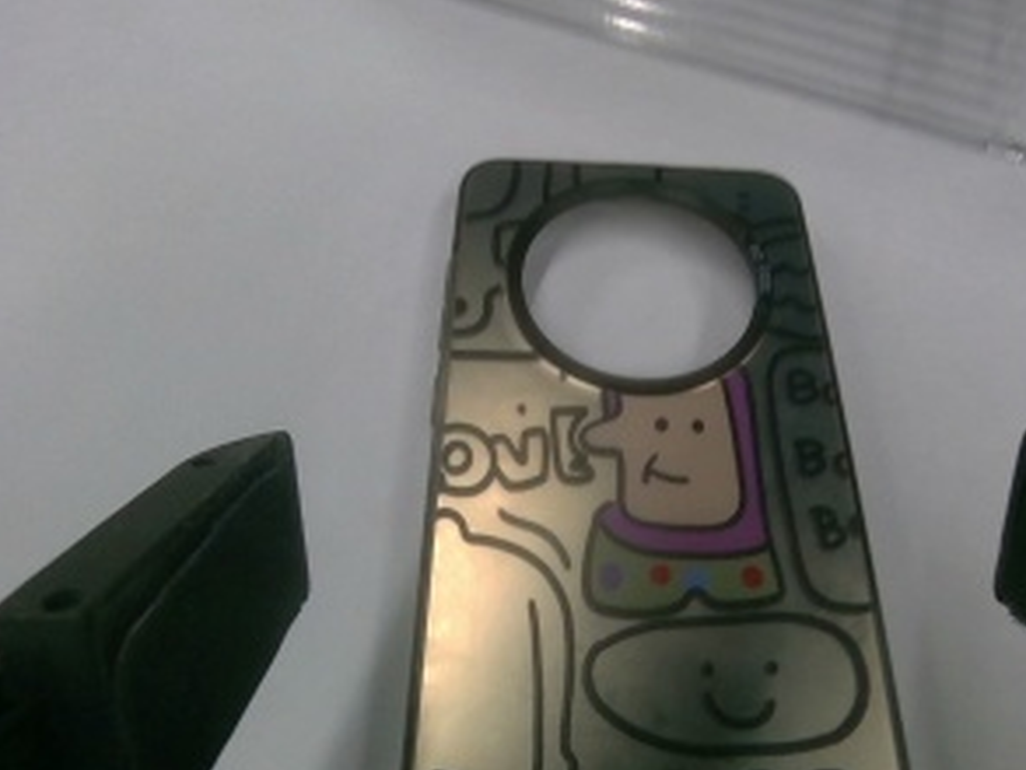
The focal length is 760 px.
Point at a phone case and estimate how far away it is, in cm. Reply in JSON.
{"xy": [656, 694], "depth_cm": 12.1}
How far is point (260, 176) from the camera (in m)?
0.186
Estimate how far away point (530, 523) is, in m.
0.134
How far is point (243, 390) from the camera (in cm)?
15.7
